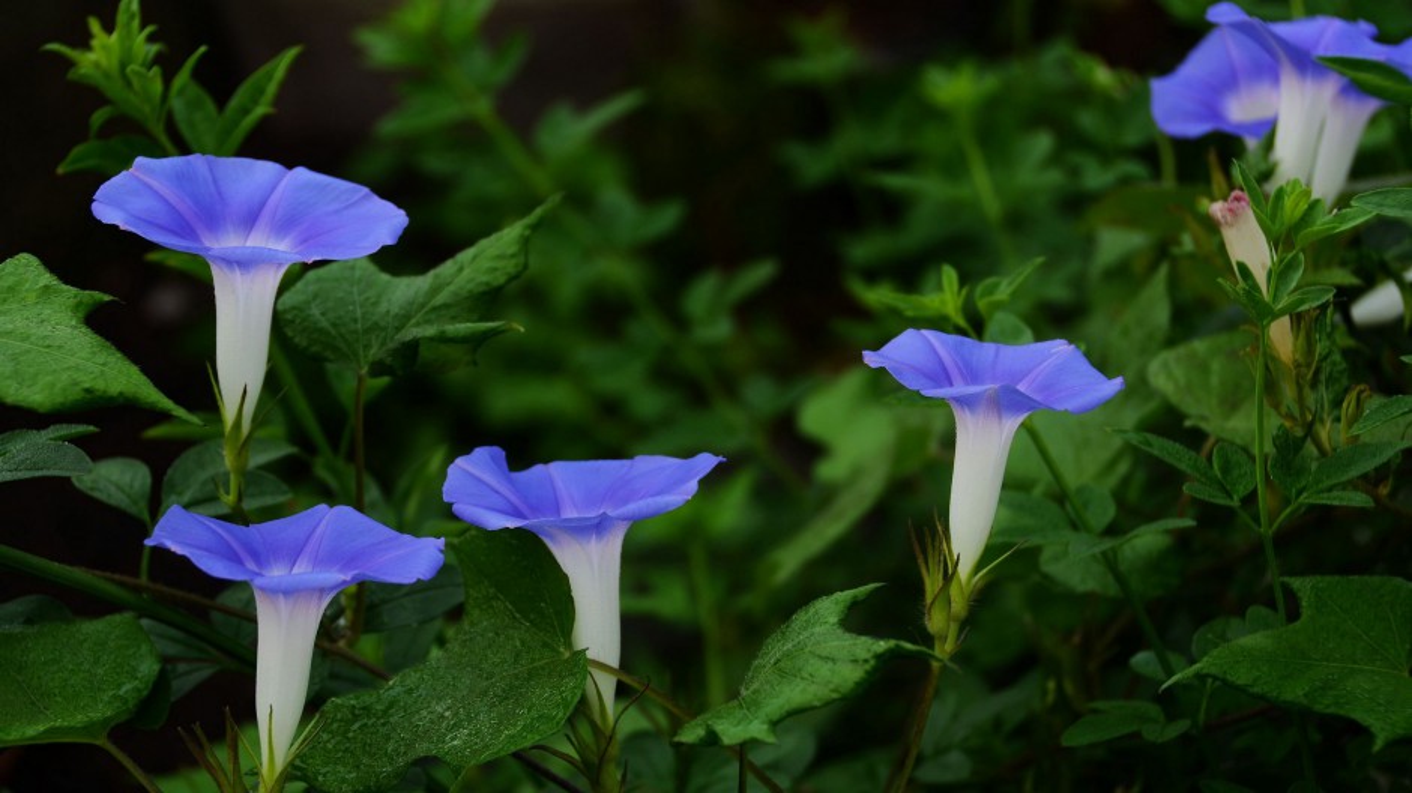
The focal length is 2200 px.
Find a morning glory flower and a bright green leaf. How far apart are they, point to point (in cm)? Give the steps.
Morning glory flower: at (247, 242), depth ≈ 40.2 cm
Bright green leaf: at (404, 304), depth ≈ 43.3 cm
Offset in the image plane ≈ 2.7 cm
Depth offset = 43.3 - 40.2 = 3.1 cm
Straight-line distance = √(offset in the image plane² + depth offset²) = √(2.7² + 3.1²) = 4.1 cm
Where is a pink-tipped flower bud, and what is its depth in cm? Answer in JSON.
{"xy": [1253, 259], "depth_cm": 43.0}
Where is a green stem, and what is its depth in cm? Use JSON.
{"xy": [1262, 472], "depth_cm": 39.9}
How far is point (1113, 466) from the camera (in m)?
0.515
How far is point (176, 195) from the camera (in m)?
0.392
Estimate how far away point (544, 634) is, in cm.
39.8
